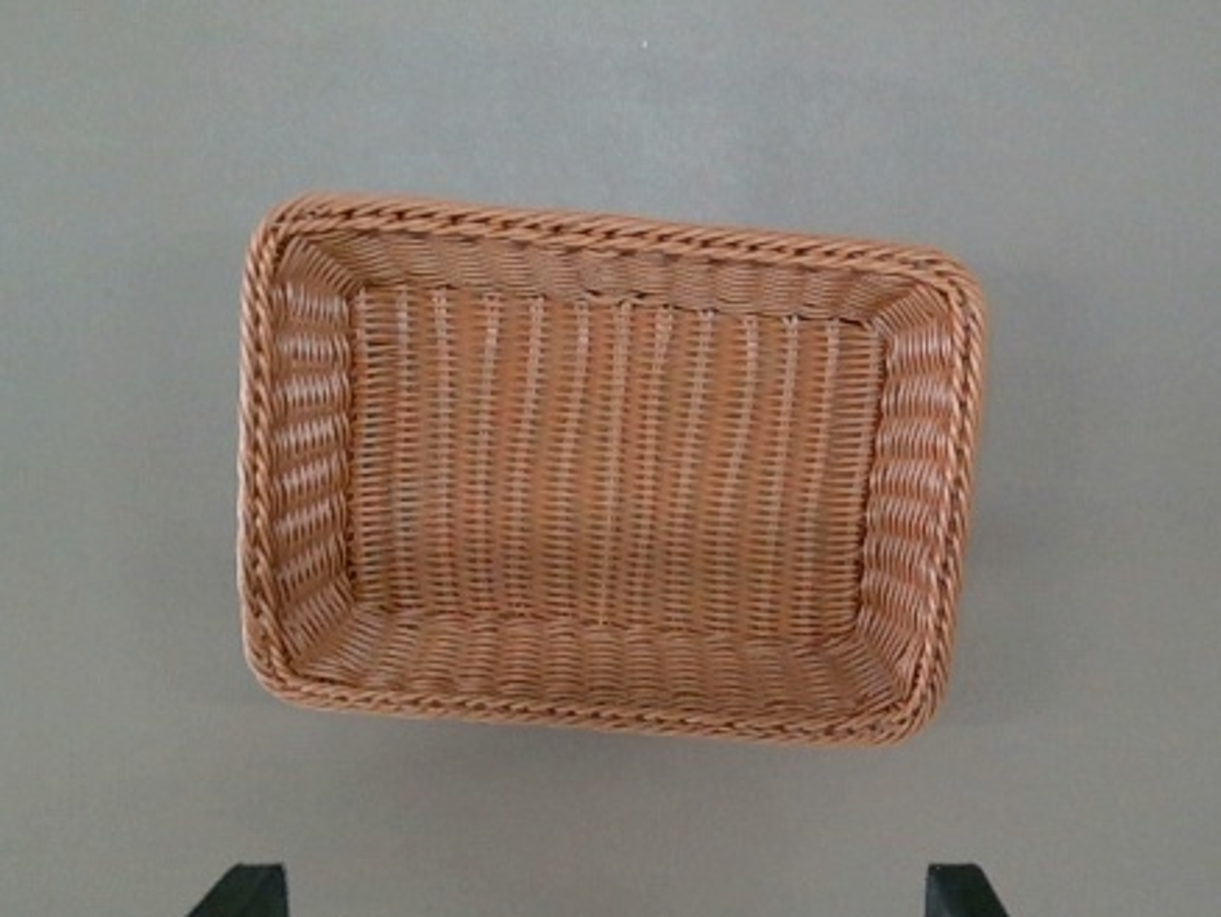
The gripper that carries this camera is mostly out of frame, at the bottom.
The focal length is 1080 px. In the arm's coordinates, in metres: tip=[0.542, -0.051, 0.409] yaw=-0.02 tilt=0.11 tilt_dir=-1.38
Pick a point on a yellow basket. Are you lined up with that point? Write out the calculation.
Yellow basket: pixel (586, 469)
Where the gripper would land: (640, 451)
Offset right in the image ≈ -0.028 m
Offset up in the image ≈ -0.009 m
Image right, in the arm's axes = (cos(yaw), sin(yaw)) = (cos(-0.02), sin(-0.02)) = (1.000, -0.020)
Image up, in the arm's axes = (-sin(yaw), cos(yaw)) = (0.020, 1.000)
Move = offset right × image right + offset up × image up = -0.028 × (1.000, -0.020) + (-0.009) × (0.020, 1.000) = (-0.028, -0.008) m
Target = tip + move = (0.542, -0.051) + (-0.028, -0.008) = (0.514, -0.059) m
Distance to move = √((-0.028)² + (-0.008)²) = 0.029 m
Lined up (within 0.02 m)? 0.029 ≥ 0.02, so no
